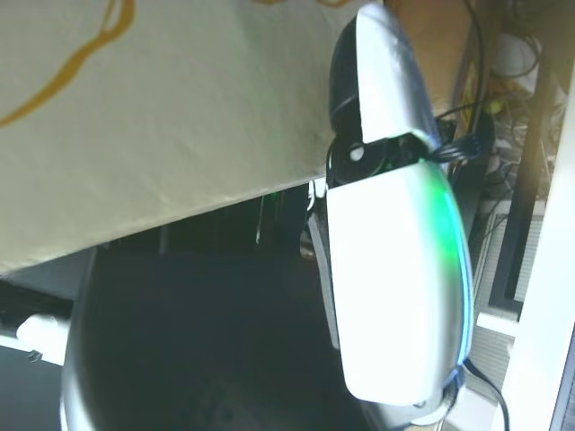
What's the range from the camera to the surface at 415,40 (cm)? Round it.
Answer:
about 50 cm
